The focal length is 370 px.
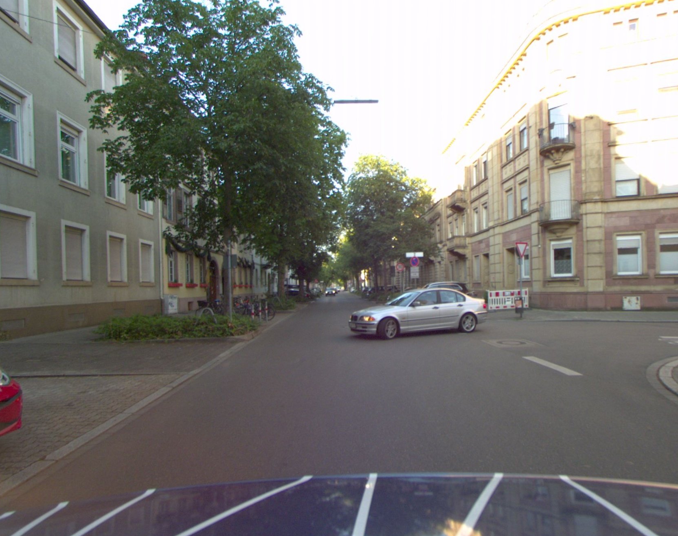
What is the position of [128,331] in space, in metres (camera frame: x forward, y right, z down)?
(11.27, -5.96, 1.86)

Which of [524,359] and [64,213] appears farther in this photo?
[64,213]

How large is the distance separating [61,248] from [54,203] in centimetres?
149

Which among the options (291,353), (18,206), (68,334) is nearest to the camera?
(291,353)

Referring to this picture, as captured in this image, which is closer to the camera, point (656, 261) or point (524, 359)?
point (524, 359)

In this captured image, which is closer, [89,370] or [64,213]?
[89,370]

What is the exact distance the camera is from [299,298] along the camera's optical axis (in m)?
37.8

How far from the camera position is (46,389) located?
268 inches

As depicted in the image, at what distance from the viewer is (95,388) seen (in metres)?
6.84

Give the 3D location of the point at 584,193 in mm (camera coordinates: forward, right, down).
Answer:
(16427, 11541, -3442)

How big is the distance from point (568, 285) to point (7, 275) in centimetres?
2108

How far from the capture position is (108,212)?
1655 centimetres

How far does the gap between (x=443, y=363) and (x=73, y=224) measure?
14.0 meters

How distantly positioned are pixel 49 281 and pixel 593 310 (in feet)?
70.0

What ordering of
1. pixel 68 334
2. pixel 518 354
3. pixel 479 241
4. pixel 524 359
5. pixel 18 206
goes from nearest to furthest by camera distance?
pixel 524 359 < pixel 518 354 < pixel 18 206 < pixel 68 334 < pixel 479 241

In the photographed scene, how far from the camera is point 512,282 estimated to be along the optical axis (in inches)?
867

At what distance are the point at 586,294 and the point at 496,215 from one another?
841cm

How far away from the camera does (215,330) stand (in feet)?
36.1

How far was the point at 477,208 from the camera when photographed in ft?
88.0

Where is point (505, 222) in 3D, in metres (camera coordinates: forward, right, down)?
(22.15, 10.39, -2.78)

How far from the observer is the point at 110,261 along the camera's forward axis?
16.8m

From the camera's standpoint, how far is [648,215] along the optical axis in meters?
15.4

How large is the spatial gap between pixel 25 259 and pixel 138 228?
660 centimetres
